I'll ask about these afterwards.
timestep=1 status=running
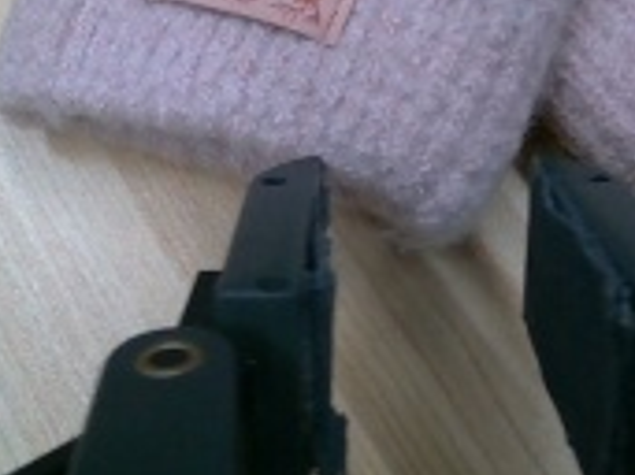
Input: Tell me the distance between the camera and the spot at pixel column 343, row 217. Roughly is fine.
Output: roughly 121 millimeters
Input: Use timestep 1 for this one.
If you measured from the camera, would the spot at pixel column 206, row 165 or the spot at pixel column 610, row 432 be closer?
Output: the spot at pixel column 610, row 432
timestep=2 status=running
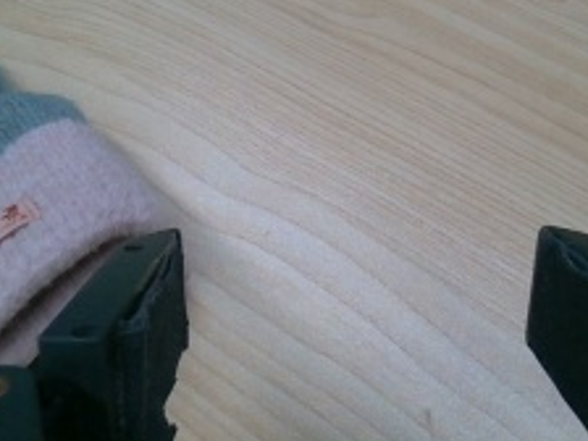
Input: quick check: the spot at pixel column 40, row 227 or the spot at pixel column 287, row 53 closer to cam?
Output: the spot at pixel column 40, row 227
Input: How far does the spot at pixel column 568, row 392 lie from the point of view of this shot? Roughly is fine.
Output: roughly 87 millimeters
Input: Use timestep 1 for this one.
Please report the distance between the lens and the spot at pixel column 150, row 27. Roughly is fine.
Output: roughly 113 millimeters
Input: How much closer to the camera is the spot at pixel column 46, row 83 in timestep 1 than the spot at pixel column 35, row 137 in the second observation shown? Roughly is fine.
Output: 50 millimeters
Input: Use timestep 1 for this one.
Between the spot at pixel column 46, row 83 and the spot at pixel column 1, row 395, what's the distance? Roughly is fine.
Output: roughly 46 millimeters
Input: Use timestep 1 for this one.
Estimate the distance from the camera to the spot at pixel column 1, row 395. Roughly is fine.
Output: roughly 121 millimeters
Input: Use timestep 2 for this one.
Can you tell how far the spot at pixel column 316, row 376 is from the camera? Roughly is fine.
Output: roughly 162 millimeters
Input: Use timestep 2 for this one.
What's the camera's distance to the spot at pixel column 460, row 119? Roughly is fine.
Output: roughly 217 millimeters
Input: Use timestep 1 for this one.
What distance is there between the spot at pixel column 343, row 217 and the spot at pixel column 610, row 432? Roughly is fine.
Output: roughly 57 millimeters
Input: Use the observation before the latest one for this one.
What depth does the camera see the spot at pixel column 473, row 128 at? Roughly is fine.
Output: roughly 103 millimeters
